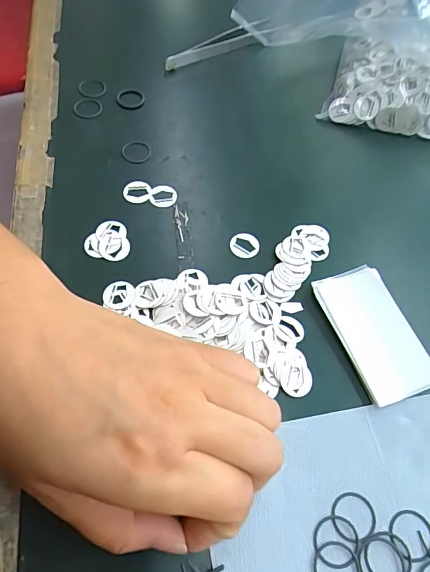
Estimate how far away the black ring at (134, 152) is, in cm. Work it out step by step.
Endpoints: (121, 152), (151, 152)
Physical size ≈ 2.1 cm
Size in pixels = 151 - 121 = 30 px
Focal length ≈ 420 px
Depth = focal length × physical size / size in pixels = 420 × 2.1 / 30 = 29.4 cm
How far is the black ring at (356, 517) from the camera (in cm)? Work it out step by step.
Endpoints: (353, 492), (353, 542)
Physical size ≈ 2.3 cm
Size in pixels = 542 - 492 = 50 px
Depth = focal length × physical size / size in pixels = 420 × 2.3 / 50 = 19.3 cm
